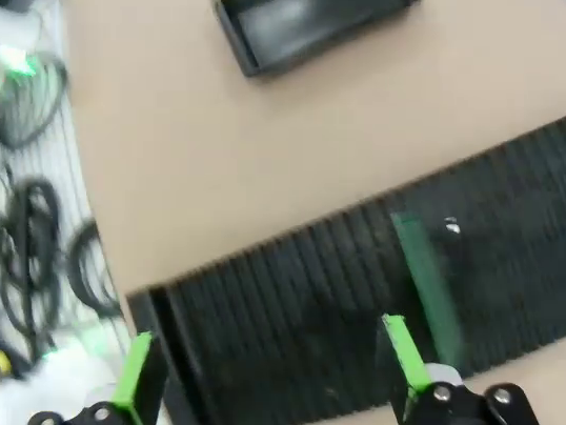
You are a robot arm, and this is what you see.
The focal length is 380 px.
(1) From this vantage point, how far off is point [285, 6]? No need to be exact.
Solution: around 37 cm
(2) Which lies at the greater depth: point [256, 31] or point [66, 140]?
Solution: point [66, 140]
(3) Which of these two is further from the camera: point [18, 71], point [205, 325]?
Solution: point [18, 71]
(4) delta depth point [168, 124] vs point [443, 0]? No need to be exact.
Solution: around 9 cm
